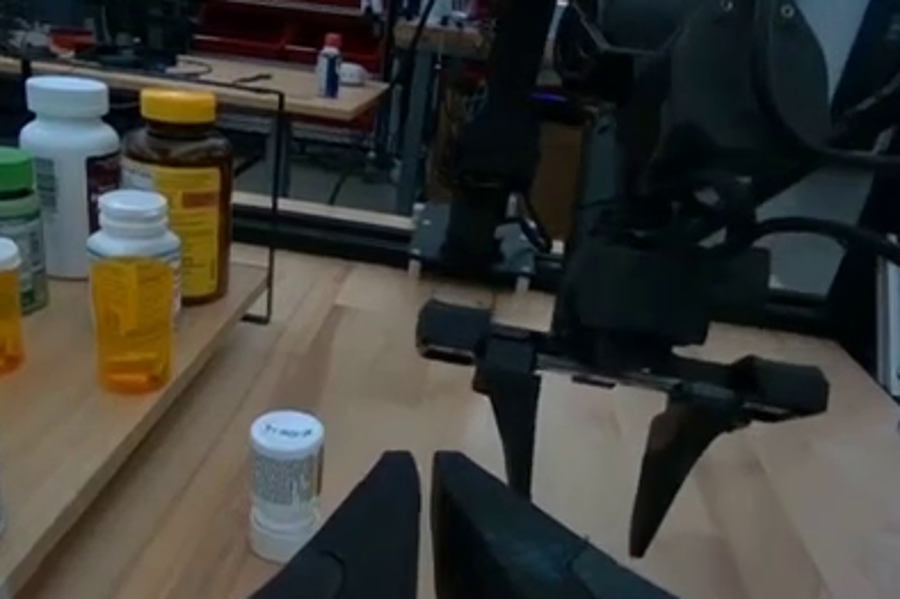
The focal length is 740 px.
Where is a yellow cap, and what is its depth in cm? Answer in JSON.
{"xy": [170, 106], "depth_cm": 45.8}
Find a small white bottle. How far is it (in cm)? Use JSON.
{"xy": [135, 234], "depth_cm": 42.4}
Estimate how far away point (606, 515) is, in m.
0.424
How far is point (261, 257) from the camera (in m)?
0.739
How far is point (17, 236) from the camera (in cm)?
44.5
